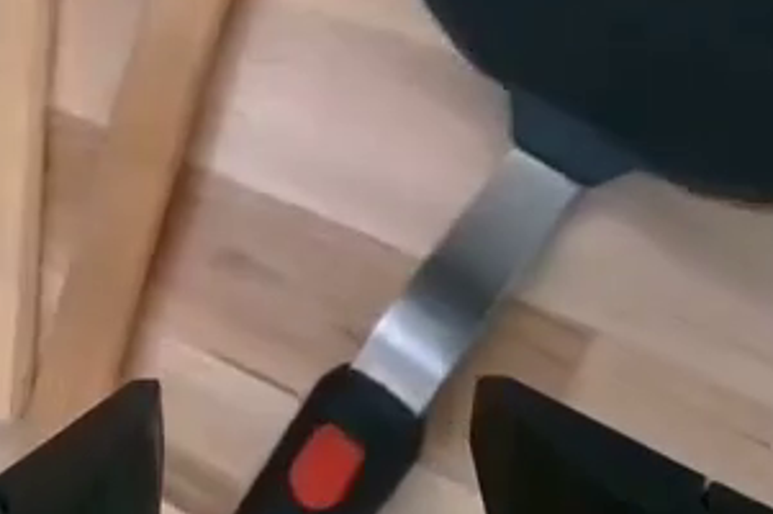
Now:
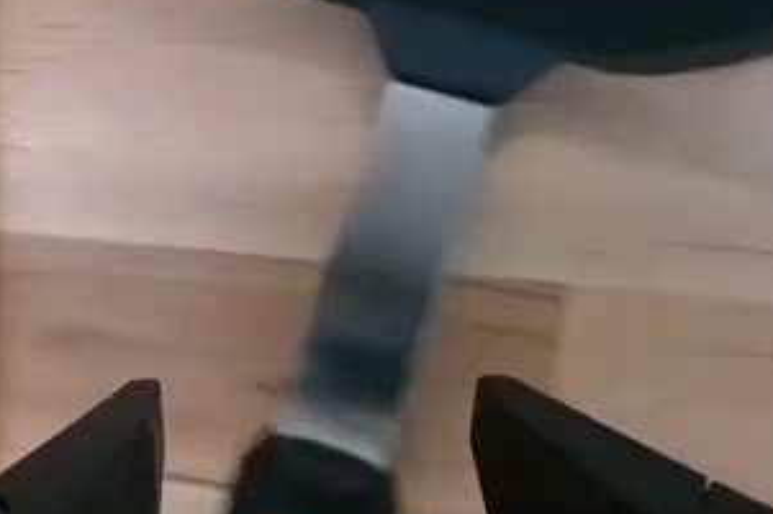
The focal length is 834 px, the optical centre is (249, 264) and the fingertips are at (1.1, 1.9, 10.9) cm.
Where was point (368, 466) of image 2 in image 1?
[406, 409]
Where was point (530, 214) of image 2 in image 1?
[585, 272]
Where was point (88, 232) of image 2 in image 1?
[270, 189]
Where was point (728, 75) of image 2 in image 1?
[763, 216]
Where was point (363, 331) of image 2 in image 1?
[433, 315]
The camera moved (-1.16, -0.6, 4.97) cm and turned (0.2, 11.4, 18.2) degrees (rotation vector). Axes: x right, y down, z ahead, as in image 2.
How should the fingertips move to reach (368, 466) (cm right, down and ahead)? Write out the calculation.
Match in image 1: (406, 409)
Lens distortion: small
Corrected for the turn = (406, 409) rotated by (-0.2, -11.4, -18.2) degrees = (278, 379)
Disparity in x = 278 - 368 = -90 px
Pixels from centre = 278 - 249 = 29 px
Depth = (focal length * move right - pixels from centre * move ahead) / disparity = (834 * (-1.16) - 29 * 4.97) / (-90) = (-967.44 - 144.13) / (-90) = -1111.57 / (-90) = 12.4 cm
Right of the camera = (x - centre x) * depth / focal length = (368 - 249) * 12.4 / 834 = 1.8 cm
Down from the camera = (y - centre y) * depth / focal length = (466 - 264) * 12.4 / 834 = 3.0 cm
Offset = (right, down, depth) - fingertips = (1.8, 3.0, 12.4) - (1.1, 1.9, 10.9) = (0.7, 1.1, 1.5) cm
If I closed now, would that point be between the fingertips? maybe
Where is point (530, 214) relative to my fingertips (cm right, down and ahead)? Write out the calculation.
Match in image 1: (585, 272)
Lens distortion: small
Corrected for the turn = (585, 272) rotated by (-0.2, -11.4, -18.2) degrees = (394, 200)
Disparity in x = 394 - 530 = -136 px
Pixels from centre = 394 - 249 = 145 px
Depth = (focal length * move right - pixels from centre * move ahead) / disparity = (834 * (-1.16) - 145 * 4.97) / (-136) = (-967.44 - 720.65) / (-136) = -1688.09 / (-136) = 12.4 cm
Right of the camera = (x - centre x) * depth / focal length = (530 - 249) * 12.4 / 834 = 4.2 cm
Down from the camera = (y - centre y) * depth / focal length = (214 - 264) * 12.4 / 834 = -0.7 cm
Offset = (right, down, depth) - fingertips = (4.2, -0.7, 12.4) - (1.1, 1.9, 10.9) = (3.1, -2.6, 1.5) cm
If I closed now, would that point be between the fingertips? no
